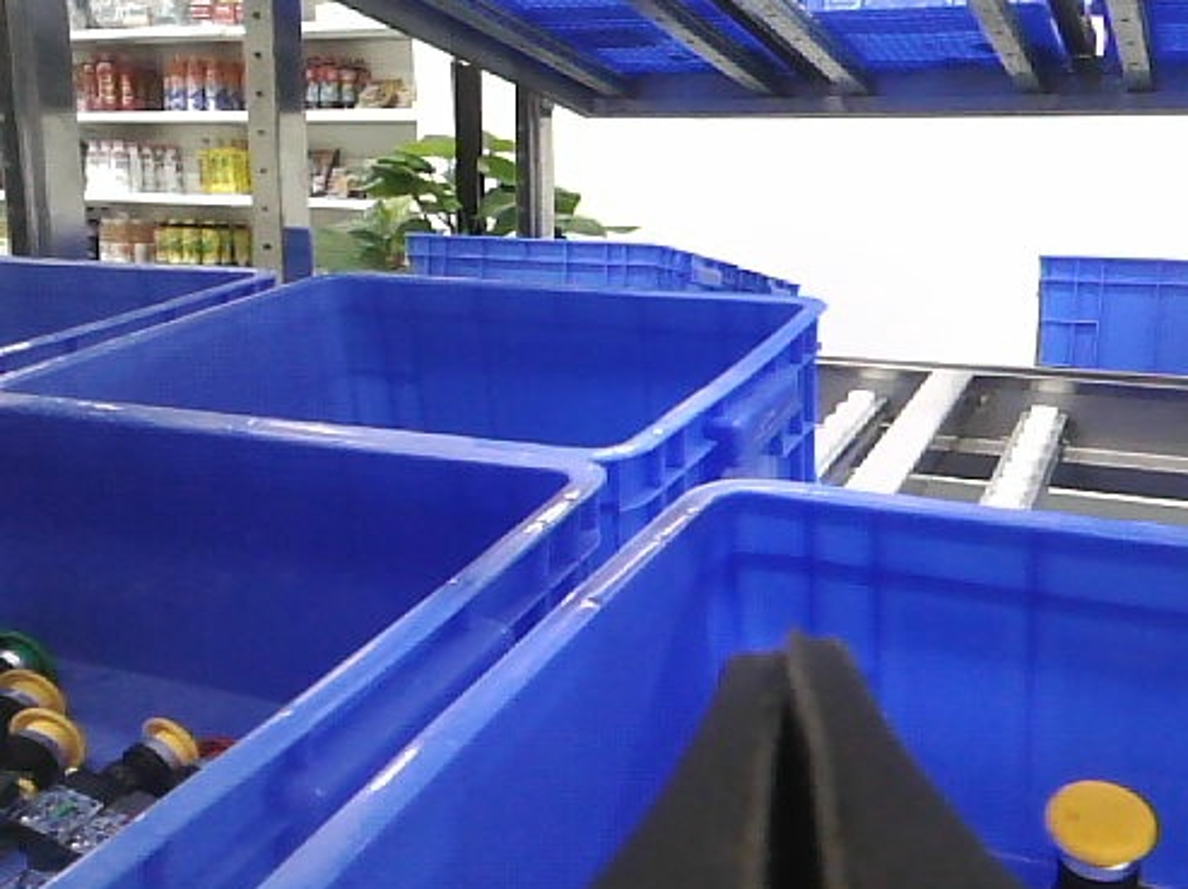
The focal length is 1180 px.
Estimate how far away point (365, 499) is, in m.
0.571
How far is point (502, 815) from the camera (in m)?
0.360
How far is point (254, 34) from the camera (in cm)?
158.1
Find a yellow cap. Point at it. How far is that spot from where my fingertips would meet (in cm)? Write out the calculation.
Where the fingertips would meet: pixel (794, 736), depth ≈ 11.7 cm
Yellow cap: pixel (1100, 822), depth ≈ 42.1 cm
Forward = object depth - fingertip depth = 42.1 - 11.7 = 30.4 cm
Right of the fingertips ≈ 11.6 cm
Down from the fingertips ≈ 11.3 cm
Distance = sqrt(forward^2 + right^2 + down^2) = sqrt(30.4^2 + 11.6^2 + 11.3^2) = 34.4 cm
